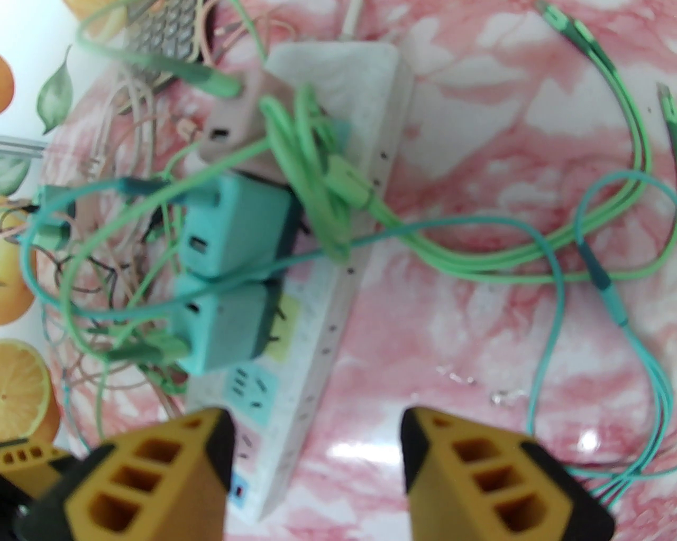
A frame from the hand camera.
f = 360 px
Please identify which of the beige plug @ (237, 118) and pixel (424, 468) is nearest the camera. pixel (424, 468)
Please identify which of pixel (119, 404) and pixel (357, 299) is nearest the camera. pixel (357, 299)
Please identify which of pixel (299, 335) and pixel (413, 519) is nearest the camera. pixel (413, 519)
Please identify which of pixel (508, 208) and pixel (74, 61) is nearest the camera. pixel (508, 208)
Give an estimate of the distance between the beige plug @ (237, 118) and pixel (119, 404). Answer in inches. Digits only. 14
